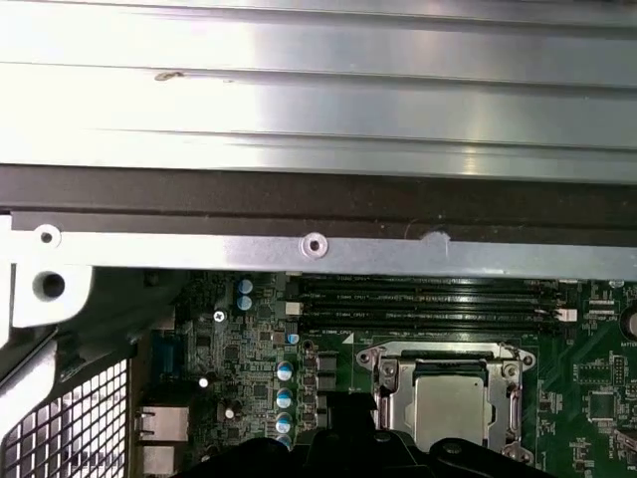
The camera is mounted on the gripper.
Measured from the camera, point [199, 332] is 220 mm away.
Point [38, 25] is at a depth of 242 mm.
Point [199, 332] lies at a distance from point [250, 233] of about 164 mm.
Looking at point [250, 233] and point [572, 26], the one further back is point [572, 26].
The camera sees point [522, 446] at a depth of 224 mm.
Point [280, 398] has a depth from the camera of 212 mm.
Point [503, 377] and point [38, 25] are 349 mm apart.
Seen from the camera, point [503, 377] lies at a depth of 219 mm.
